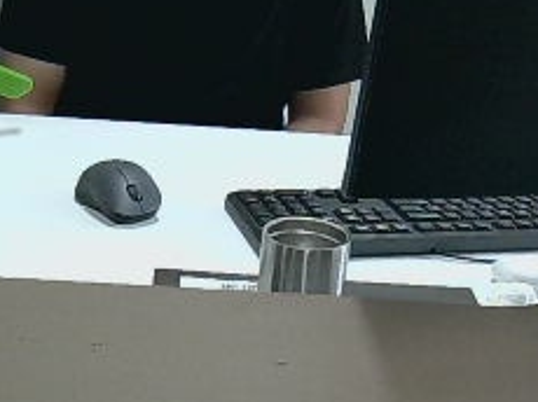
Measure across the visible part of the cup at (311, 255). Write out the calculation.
Real span ≈ 5.6 cm
Edge pixels: (259, 252), (346, 257)
Span in pixels = √((346 − 259)² + (257 − 252)²) = 87 px
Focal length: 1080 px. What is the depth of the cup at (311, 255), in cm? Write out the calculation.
Depth = focal length × real span ÷ span in pixels = 1080 × 5.6 ÷ 87 = 69.5 cm
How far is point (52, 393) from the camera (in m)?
0.535
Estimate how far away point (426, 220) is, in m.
1.021
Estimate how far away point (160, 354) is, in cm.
58.0
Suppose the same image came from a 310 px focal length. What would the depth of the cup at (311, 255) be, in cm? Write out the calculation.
Depth = focal length × real span ÷ span in pixels = 310 × 5.6 ÷ 87 = 20.0 cm
